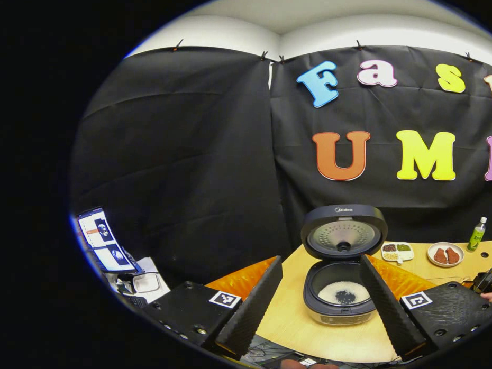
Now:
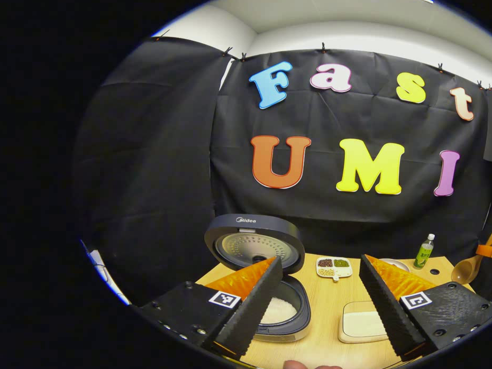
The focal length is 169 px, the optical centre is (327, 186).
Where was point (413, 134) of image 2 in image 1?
[461, 122]
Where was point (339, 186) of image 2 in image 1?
[399, 175]
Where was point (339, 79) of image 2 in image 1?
[384, 74]
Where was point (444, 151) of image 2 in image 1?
[490, 138]
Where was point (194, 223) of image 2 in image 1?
[263, 218]
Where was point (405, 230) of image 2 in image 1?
[461, 213]
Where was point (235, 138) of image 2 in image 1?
[295, 136]
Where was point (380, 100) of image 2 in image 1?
[426, 92]
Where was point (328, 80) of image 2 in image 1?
[374, 76]
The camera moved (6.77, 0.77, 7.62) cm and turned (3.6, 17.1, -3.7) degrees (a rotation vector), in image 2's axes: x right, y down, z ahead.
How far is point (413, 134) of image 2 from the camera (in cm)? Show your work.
In image 1: (461, 122)
Lens distortion: too large to triangulate
Depth by eye ≈ 76.4 cm
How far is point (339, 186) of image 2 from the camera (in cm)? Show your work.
In image 1: (399, 175)
Lens distortion: too large to triangulate
Depth by eye ≈ 82.3 cm
